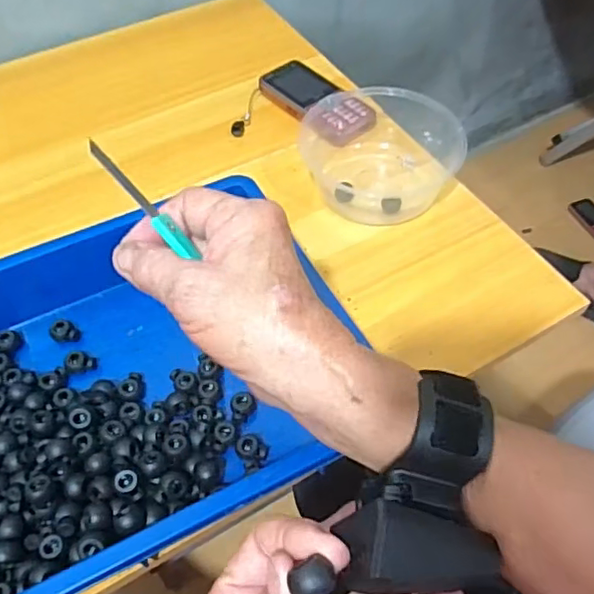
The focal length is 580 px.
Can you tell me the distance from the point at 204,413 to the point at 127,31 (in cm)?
54.0

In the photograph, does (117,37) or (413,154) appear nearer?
(413,154)

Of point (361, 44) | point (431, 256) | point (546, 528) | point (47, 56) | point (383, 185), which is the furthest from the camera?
point (361, 44)

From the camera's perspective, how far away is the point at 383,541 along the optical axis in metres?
0.210

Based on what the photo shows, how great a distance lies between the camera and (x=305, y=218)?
53.7cm

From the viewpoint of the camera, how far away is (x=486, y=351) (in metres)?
0.447

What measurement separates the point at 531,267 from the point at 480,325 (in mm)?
83

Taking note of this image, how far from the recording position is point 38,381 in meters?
0.423

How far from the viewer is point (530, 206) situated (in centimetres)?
124.8

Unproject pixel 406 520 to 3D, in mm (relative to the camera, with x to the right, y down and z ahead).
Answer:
(44, 90, 223)

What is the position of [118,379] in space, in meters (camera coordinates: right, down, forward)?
(-0.130, 0.062, 0.428)

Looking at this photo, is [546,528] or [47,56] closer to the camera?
[546,528]

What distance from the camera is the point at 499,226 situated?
1.717 feet

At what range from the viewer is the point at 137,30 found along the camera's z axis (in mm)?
741

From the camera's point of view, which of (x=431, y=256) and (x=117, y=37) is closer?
(x=431, y=256)

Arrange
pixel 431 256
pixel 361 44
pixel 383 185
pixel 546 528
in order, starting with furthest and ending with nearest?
pixel 361 44 → pixel 383 185 → pixel 431 256 → pixel 546 528

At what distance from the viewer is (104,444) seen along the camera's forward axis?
0.380m

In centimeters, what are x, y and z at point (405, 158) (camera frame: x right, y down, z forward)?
(10.7, -13.3, 57.3)

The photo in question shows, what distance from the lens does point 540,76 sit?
1.333 m

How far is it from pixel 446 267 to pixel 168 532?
0.312 m

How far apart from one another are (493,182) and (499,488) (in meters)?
1.179

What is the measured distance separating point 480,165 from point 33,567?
1.246m

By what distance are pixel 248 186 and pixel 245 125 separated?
0.568 feet
